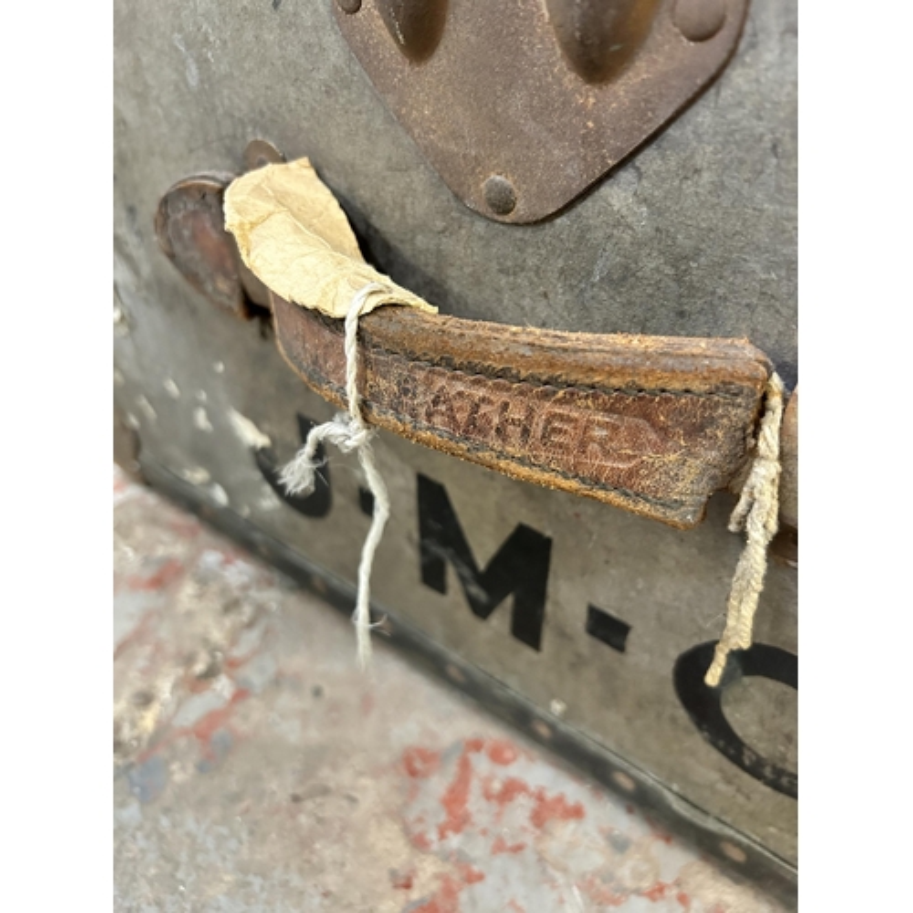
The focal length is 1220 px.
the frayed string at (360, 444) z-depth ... 27.4 centimeters
